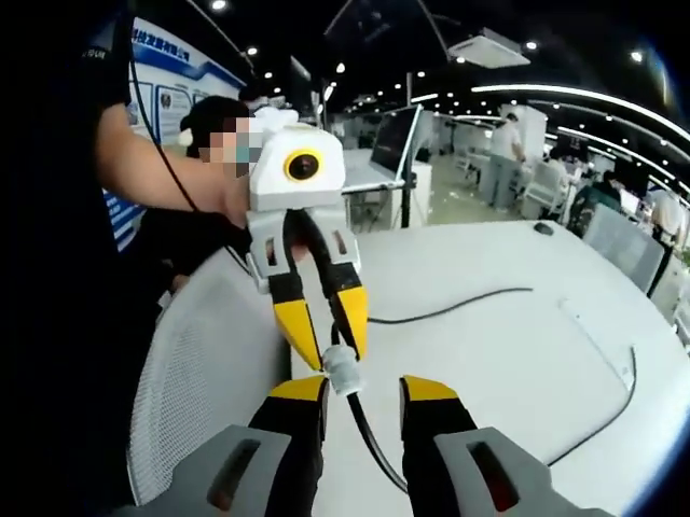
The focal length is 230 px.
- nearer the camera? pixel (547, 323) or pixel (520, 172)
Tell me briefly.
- Between pixel (547, 323) and pixel (520, 172), the one closer to the camera is pixel (547, 323).
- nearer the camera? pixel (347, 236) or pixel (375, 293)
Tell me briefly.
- Between pixel (347, 236) and pixel (375, 293), the one closer to the camera is pixel (347, 236).
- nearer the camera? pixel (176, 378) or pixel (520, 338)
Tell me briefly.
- Between pixel (176, 378) and pixel (520, 338), the one closer to the camera is pixel (176, 378).
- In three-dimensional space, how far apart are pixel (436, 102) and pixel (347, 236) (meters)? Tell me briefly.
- The vector from pixel (436, 102) to pixel (347, 236) has a length of 6.019 m.
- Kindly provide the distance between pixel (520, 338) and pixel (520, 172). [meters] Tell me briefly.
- The distance from pixel (520, 338) to pixel (520, 172) is 3.360 m.
